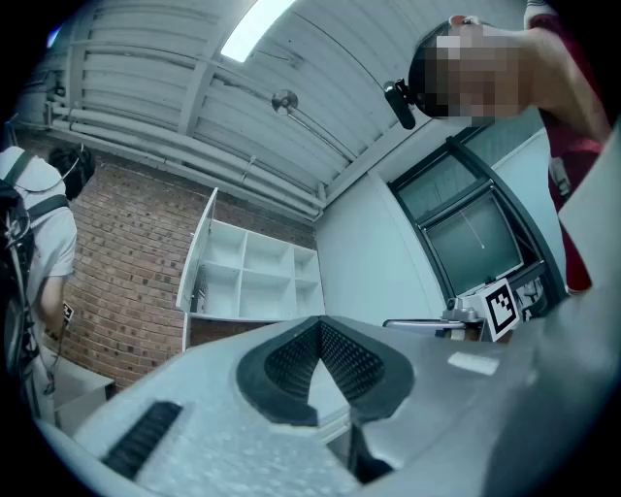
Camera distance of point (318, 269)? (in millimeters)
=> about 1378 mm
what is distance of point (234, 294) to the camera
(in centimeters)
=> about 90.3 cm
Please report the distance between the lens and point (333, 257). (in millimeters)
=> about 1707 mm
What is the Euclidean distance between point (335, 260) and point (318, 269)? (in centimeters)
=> about 36.1 cm
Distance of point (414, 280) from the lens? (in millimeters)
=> about 964 mm
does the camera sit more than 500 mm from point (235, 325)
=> yep
